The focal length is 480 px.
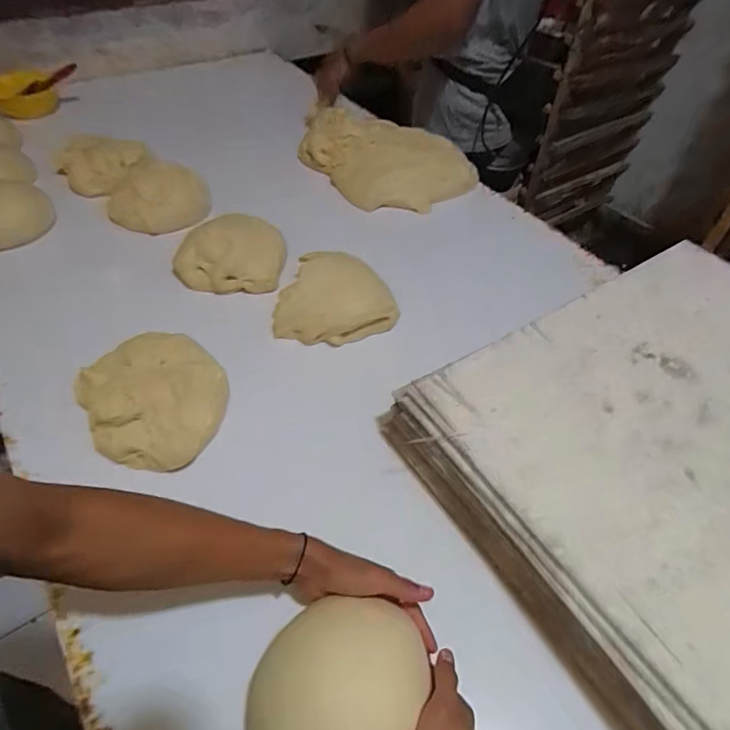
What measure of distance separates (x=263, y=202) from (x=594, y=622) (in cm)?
164.4

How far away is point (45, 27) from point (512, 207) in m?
1.24

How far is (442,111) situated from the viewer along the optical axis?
1.18 meters

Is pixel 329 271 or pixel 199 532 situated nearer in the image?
pixel 199 532

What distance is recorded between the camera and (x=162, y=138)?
4.901 feet

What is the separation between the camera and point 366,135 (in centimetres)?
107.6

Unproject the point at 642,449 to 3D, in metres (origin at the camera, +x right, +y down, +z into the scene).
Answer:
(0.301, 0.092, 0.525)

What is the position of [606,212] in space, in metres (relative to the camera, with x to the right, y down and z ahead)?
(1.171, -0.738, 2.345)

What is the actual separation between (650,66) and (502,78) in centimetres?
115.5

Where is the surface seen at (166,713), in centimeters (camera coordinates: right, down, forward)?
(-18.2, 32.0, 44.4)

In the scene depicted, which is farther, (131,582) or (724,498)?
(724,498)

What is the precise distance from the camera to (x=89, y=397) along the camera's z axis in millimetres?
624

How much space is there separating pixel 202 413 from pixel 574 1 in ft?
5.58

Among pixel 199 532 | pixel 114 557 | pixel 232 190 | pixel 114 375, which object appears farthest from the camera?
pixel 232 190

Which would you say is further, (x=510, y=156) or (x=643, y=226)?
(x=643, y=226)

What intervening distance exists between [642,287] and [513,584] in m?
0.45

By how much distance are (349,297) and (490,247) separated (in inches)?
18.39

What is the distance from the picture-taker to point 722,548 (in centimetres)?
46.1

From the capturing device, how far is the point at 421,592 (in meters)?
0.43

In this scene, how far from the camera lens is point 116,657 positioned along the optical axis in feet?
1.54

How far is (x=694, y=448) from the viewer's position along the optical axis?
0.53m

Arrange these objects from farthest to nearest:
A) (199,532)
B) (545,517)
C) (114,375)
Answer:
(114,375), (545,517), (199,532)

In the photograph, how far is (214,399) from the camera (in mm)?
626
